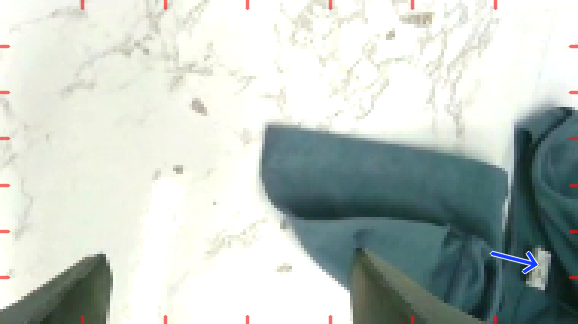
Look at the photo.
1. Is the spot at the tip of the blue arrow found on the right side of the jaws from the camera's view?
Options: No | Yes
Yes
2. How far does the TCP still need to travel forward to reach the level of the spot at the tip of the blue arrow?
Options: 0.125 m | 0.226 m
0.125 m
